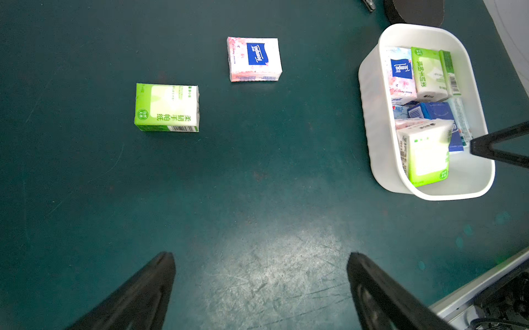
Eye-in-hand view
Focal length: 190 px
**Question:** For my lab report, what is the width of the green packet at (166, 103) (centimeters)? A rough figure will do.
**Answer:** My estimate is 7 cm.

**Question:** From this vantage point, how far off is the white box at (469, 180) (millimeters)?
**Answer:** Its depth is about 287 mm.

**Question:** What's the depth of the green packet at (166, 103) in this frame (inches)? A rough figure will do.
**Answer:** 9 in or so.

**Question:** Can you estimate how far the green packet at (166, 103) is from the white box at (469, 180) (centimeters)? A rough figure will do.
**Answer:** About 45 cm, straight-line.

